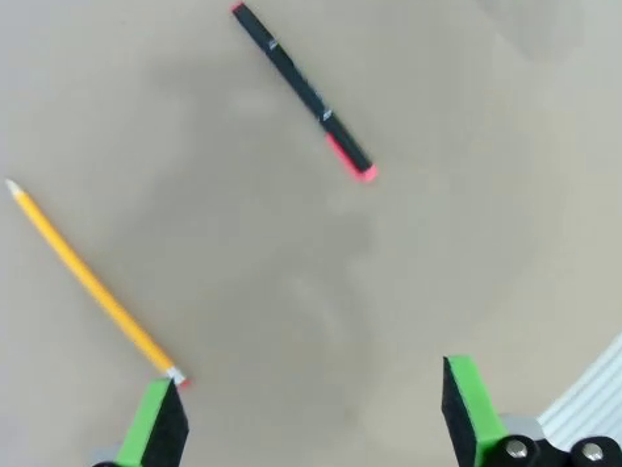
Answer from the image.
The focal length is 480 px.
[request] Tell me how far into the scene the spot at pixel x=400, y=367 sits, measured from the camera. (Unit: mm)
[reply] approx. 335mm
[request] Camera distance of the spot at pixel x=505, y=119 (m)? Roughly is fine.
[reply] approx. 0.31m
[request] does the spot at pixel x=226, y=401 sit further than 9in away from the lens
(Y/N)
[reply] Y
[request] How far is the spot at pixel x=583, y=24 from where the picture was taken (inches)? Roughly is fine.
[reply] approx. 12in
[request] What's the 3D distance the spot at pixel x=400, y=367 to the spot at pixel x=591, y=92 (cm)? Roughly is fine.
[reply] approx. 26cm
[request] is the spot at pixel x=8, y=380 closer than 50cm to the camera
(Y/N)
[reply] Y
